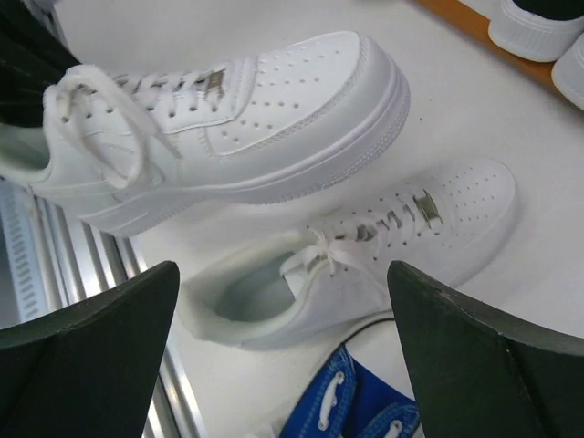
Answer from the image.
- From the camera's viewpoint, is point (370, 265) closer in than point (97, 421)?
= No.
- From the camera's viewpoint, is point (345, 140) closer in than point (109, 303)?
= No.
- From the camera's viewpoint, is point (30, 389) closer in than point (286, 415)?
= Yes.
- Checking: how far is point (97, 421) from point (286, 415)? (in centimeters) Number only.
= 25.9
- Would point (27, 50) be more than 40 cm from the camera in this shot?
= No.
- Estimate the real-world distance between point (109, 303) and point (345, 140). (in centimeters) Number only.
= 13.4
